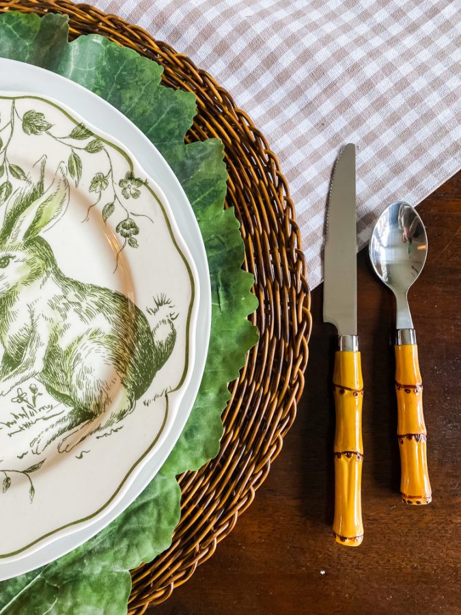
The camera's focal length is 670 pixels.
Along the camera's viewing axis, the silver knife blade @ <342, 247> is 38 cm out.
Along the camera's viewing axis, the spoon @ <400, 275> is 39 cm out.
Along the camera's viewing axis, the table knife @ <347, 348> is 37 cm out.
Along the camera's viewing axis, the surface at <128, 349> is 33 cm out.
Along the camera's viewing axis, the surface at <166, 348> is 32 cm out.
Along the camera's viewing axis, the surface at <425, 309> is 40 cm out.
